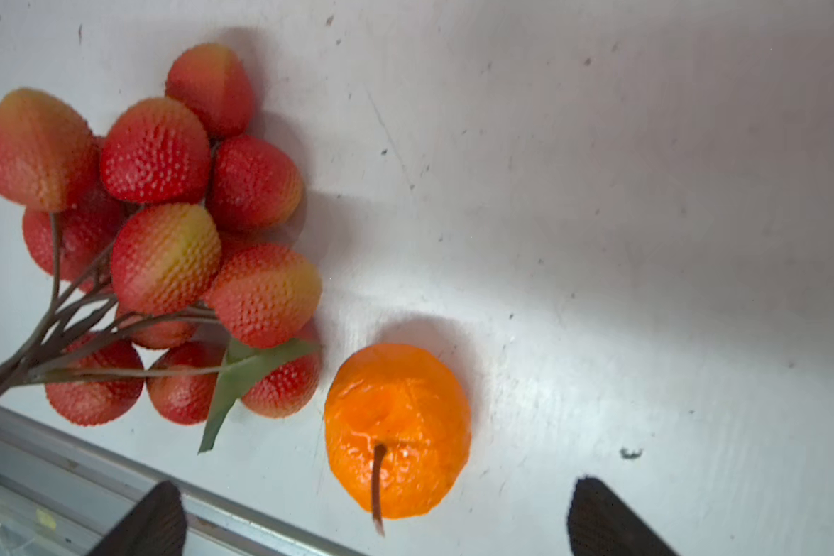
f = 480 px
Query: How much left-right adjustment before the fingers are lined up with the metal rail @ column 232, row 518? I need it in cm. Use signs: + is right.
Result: -6.8
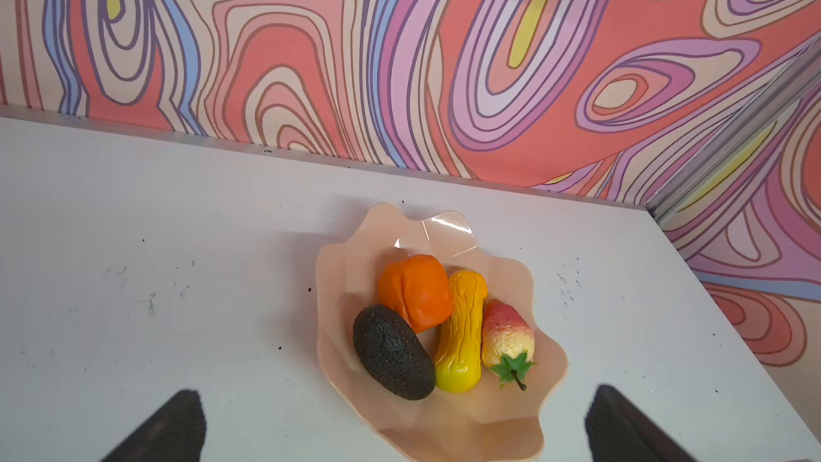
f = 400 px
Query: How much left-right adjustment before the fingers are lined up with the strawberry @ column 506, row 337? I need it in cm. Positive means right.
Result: +11.2
